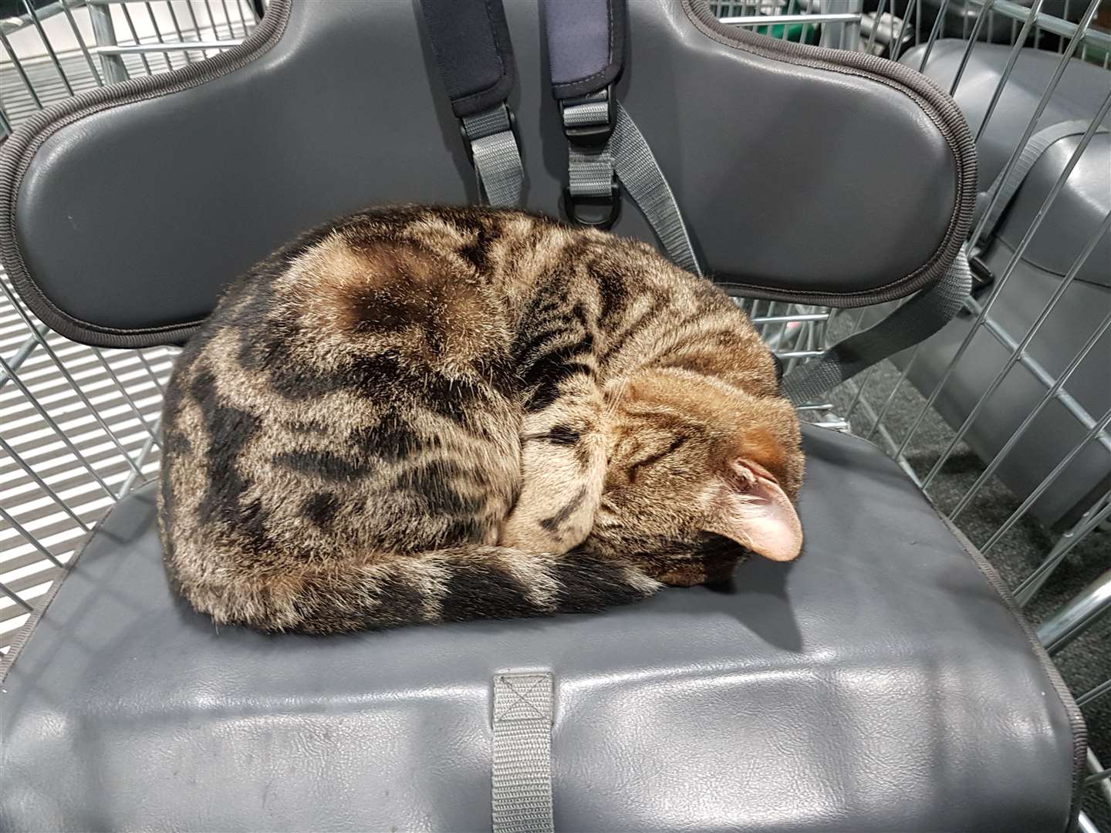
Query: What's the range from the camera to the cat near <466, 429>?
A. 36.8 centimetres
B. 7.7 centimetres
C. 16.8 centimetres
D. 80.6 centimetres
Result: A
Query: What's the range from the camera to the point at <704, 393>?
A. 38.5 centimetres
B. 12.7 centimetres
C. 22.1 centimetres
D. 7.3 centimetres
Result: A
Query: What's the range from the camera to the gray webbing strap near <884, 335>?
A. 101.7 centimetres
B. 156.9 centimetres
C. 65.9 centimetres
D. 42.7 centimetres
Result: D
